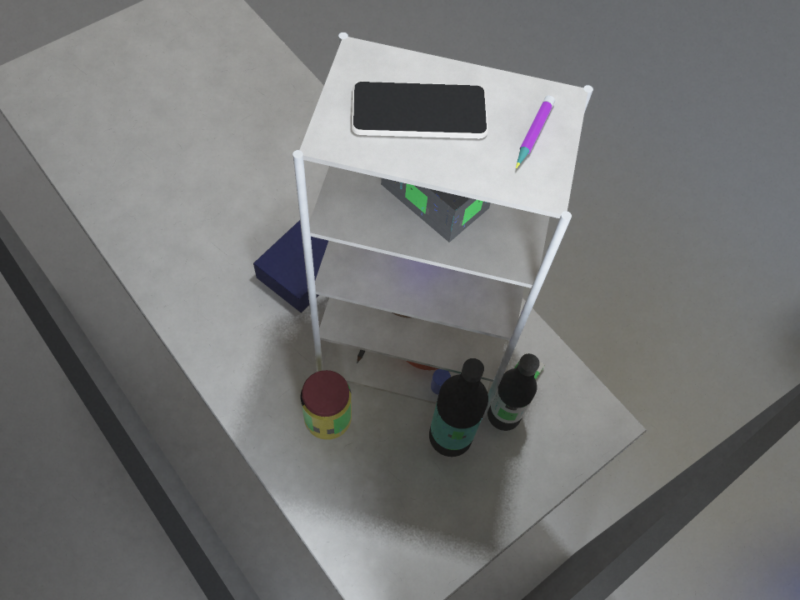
[request] Estimate the camera's range to the bottle @ (459, 410). (Unit: m)
[reply] 1.19
[request] Estimate the camera's range to the cylinder @ (439, 380). (Unit: m)
[reply] 1.37
[request] Estimate the camera's range to the spot at pixel (131, 377). (Unit: m)
[reply] 2.25
[request] Estimate the camera's range to the jar @ (327, 404). (Unit: m)
[reply] 1.26
[request] Estimate the camera's range to the spot at pixel (444, 434). (Unit: m)
[reply] 1.28
